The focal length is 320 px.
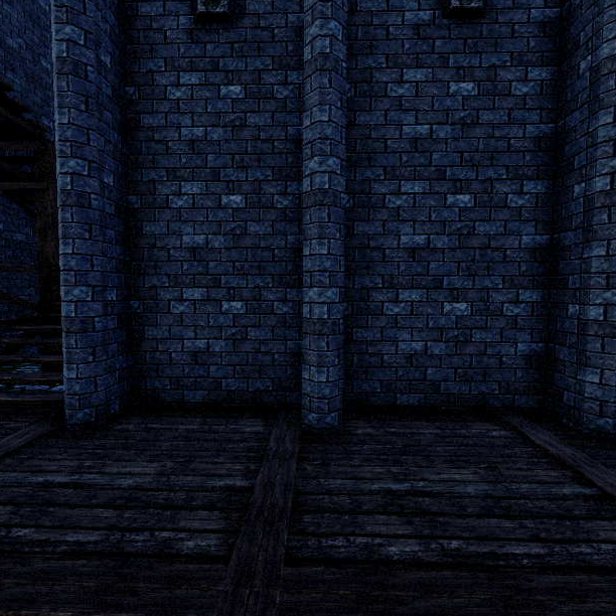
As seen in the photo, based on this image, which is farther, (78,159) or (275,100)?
(275,100)

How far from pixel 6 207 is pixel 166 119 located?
5.80 meters

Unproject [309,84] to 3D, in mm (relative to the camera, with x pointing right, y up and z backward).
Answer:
(18, 2597, -3748)

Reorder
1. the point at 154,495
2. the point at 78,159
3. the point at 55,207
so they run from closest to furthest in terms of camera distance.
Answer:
the point at 154,495, the point at 78,159, the point at 55,207

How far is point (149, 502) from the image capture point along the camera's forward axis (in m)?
2.58

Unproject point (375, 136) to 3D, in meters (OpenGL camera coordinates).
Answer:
(0.94, 2.37, -4.46)

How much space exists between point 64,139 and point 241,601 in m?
4.79

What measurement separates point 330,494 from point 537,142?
5.12 m

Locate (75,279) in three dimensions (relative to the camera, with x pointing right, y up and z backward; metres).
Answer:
(-2.76, 0.34, -3.85)

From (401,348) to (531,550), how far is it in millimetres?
2678

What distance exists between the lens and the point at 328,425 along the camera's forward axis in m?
3.83

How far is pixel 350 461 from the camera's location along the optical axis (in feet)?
10.6

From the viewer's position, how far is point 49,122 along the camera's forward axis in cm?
867

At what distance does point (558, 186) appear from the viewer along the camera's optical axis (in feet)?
14.3

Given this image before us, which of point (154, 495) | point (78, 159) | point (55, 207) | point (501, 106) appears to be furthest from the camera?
point (55, 207)

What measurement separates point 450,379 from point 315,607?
3556mm

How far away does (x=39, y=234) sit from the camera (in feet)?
21.0

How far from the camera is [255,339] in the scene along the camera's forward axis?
4657mm

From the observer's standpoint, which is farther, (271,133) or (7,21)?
(7,21)

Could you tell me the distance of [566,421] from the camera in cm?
418

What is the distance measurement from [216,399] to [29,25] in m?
10.6

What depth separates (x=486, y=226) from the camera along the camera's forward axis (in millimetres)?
4473

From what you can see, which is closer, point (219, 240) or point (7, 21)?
point (219, 240)
